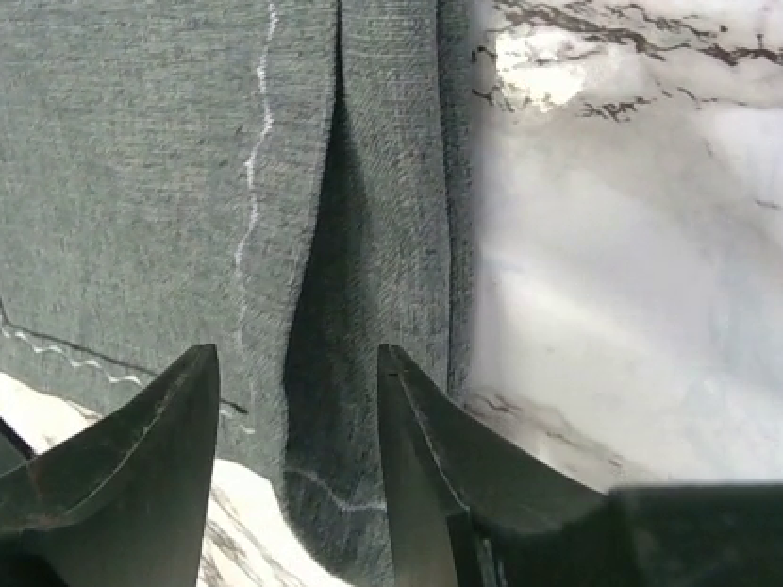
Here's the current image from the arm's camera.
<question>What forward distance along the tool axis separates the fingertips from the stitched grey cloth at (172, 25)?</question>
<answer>10 centimetres</answer>
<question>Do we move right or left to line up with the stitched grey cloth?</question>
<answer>Left</answer>
